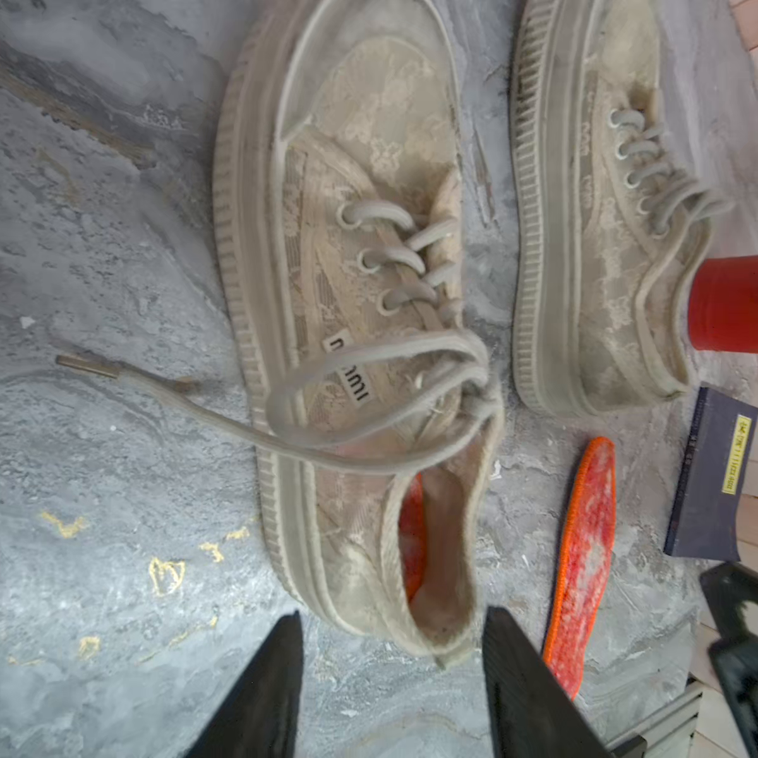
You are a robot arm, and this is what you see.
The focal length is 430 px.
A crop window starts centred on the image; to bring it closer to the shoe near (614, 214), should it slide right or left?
Right

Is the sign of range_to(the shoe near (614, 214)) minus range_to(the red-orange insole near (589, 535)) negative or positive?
Negative

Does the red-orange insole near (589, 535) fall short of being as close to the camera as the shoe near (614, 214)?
Yes

